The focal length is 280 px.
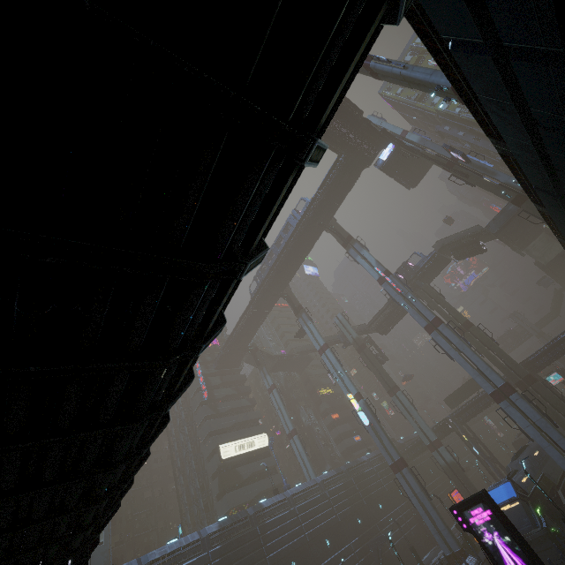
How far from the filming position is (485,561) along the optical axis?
27.1m

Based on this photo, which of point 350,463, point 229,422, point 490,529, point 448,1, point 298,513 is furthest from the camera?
point 229,422

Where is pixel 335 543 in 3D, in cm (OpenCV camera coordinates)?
(665, 3304, 3578)

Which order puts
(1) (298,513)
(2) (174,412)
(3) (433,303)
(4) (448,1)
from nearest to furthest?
(4) (448,1) < (1) (298,513) < (3) (433,303) < (2) (174,412)

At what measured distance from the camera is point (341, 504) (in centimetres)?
3994

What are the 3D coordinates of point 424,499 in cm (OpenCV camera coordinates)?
(1607, 2457, 3203)

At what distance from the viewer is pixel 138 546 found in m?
54.8

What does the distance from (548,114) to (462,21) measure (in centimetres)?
199

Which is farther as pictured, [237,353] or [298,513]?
[237,353]

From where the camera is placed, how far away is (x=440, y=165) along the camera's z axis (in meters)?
35.0

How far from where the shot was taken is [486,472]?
203 ft

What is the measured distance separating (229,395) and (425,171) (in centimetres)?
5666

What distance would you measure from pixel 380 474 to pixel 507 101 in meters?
57.0

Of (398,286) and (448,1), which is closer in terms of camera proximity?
(448,1)

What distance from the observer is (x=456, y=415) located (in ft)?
151

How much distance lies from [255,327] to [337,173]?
3273cm

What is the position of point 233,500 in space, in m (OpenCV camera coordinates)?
(-7.66, 34.04, 44.19)

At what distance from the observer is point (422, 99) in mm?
51438

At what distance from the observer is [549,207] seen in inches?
345

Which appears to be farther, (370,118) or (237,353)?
(237,353)

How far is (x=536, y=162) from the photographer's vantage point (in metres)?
6.12

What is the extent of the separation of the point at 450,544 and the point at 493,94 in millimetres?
41946

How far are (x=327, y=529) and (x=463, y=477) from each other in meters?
19.7
